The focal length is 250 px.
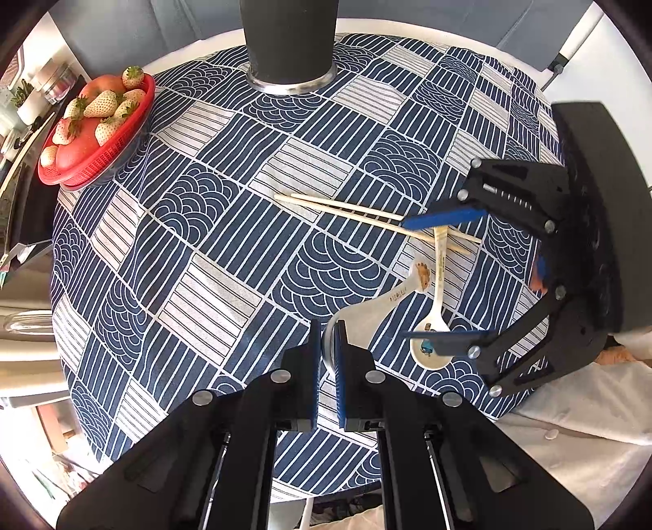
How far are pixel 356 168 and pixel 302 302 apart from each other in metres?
0.135

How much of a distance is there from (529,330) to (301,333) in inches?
6.36

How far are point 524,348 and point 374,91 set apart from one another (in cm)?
35.3

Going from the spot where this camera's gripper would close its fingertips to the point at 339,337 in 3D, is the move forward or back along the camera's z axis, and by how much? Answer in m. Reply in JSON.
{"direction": "back", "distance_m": 0.024}

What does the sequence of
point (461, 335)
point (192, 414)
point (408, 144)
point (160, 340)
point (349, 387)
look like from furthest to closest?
point (408, 144), point (160, 340), point (461, 335), point (349, 387), point (192, 414)

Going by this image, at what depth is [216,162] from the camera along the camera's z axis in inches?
8.62

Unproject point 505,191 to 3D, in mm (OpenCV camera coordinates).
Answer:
(117, -48, 127)

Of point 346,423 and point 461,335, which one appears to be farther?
point 461,335

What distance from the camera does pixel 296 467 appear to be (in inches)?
6.58

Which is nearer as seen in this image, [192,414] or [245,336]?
[192,414]

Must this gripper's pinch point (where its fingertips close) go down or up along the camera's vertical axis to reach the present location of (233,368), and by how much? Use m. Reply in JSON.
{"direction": "down", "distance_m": 0.050}

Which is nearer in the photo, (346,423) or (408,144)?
(346,423)

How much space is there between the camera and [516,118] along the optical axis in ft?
0.915

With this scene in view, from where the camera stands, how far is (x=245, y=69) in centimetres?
25.2

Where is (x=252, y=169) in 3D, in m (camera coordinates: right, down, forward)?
(-0.068, -0.090, 0.219)

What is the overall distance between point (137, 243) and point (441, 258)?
0.945 ft

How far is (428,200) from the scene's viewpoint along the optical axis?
226 mm

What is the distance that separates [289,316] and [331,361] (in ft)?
0.291

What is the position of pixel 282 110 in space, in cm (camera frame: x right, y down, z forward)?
(-4.7, -17.2, 23.8)

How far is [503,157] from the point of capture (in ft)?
0.825

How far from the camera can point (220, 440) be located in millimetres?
56

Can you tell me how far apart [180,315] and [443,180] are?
0.284 metres

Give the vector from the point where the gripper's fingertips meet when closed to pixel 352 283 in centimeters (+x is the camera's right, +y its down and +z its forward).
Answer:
(2.3, -2.0, 7.4)

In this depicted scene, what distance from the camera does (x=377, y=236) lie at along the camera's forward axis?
0.703 feet

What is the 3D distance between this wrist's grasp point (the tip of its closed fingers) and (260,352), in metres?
0.084

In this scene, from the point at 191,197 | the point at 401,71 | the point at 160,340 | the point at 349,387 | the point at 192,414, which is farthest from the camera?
the point at 401,71

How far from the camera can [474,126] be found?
25.8 cm
